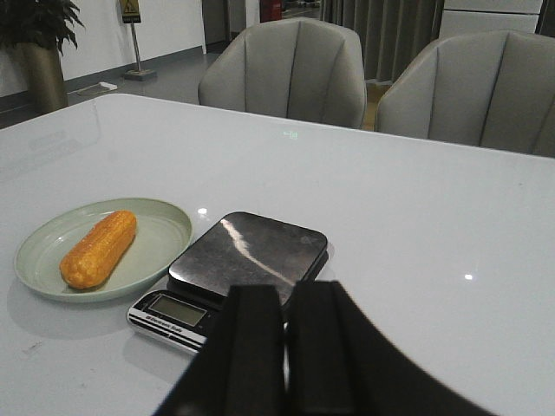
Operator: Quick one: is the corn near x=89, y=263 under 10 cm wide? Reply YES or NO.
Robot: YES
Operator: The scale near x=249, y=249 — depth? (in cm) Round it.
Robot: 47 cm
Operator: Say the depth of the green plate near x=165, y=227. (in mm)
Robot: 567 mm
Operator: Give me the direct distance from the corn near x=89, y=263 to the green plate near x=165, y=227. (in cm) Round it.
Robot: 13 cm
